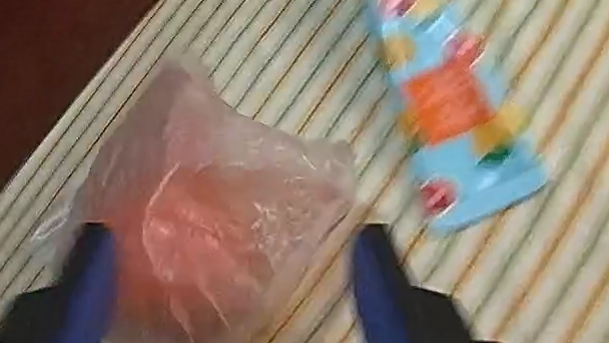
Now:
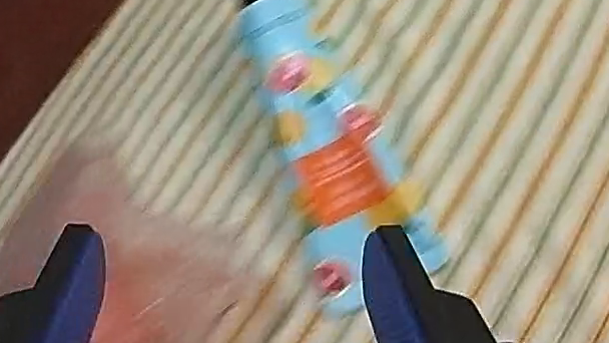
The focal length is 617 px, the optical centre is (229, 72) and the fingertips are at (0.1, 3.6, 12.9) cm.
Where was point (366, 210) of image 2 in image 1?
[470, 130]
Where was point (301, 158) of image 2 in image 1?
[407, 81]
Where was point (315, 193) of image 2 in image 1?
[421, 113]
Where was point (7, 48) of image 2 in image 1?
out of view
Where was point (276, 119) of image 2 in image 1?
[382, 43]
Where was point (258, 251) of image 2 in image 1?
[363, 169]
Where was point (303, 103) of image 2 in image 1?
[410, 28]
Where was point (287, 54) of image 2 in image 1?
out of view
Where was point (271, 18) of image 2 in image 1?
out of view
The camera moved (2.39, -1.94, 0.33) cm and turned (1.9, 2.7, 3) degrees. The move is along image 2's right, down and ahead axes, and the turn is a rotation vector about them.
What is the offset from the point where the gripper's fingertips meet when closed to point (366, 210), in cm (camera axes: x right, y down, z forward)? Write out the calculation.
In image 1: (470, 130)
Lens distortion: too large to triangulate
Estimated depth ≈ 16.1 cm
Right of the camera ≈ 3.7 cm
Down from the camera ≈ 3.7 cm
Offset = (right, down, depth) - fingertips = (3.7, 3.7, 16.1) - (0.1, 3.6, 12.9) = (3.6, 0.1, 3.2) cm
Would the fingertips close on that exact spot? no
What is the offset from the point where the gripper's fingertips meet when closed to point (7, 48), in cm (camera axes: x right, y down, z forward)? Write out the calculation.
In image 1: out of view, so can't triangulate
Estimated depth ≈ 22.2 cm
Right of the camera ≈ -8.4 cm
Down from the camera ≈ -0.9 cm
Offset = (right, down, depth) - fingertips = (-8.4, -0.9, 22.2) - (0.1, 3.6, 12.9) = (-8.5, -4.5, 9.3) cm
Would the fingertips close on that exact spot? no
